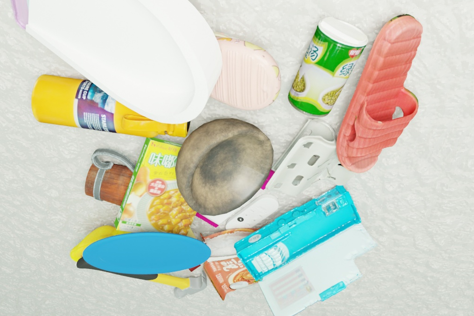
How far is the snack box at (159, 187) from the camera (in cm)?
73.0
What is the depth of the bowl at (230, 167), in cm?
67.9
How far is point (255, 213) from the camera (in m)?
0.832
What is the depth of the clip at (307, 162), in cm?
70.4
